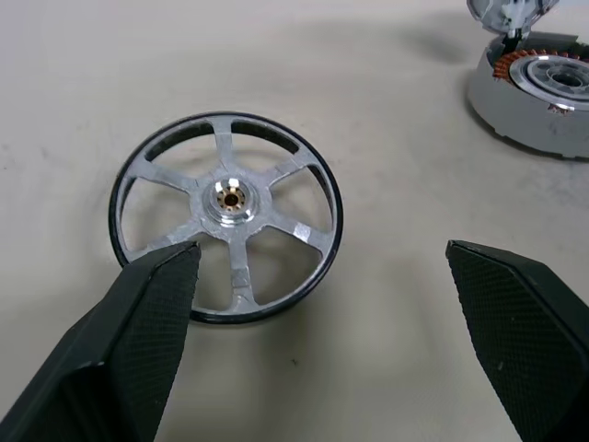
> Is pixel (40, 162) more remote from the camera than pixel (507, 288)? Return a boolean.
true
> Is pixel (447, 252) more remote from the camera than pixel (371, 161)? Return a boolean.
false
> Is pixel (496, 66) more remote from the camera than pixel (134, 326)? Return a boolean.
true
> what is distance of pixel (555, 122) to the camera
Depth: 17.1 cm.
